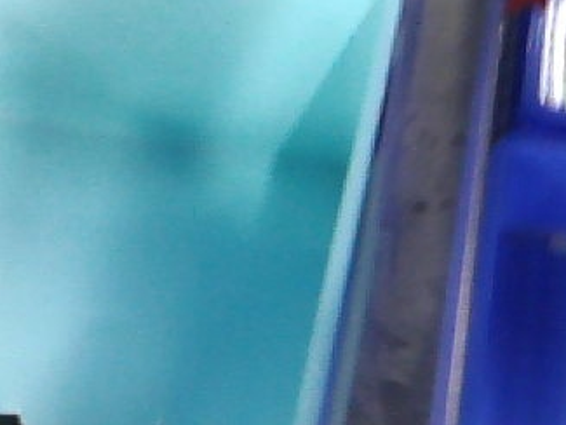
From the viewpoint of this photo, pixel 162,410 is 11 inches away.
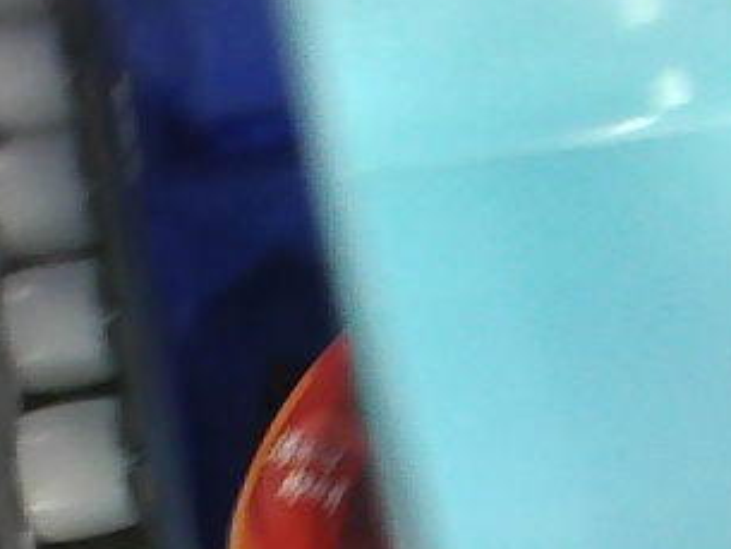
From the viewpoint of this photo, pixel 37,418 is 11 inches away.
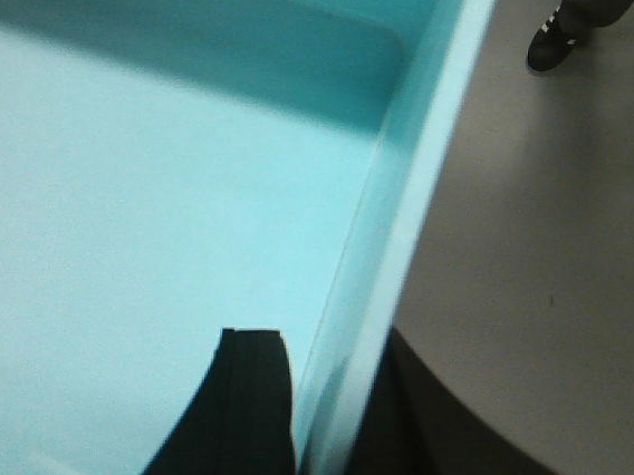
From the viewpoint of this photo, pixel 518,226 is 47 inches away.
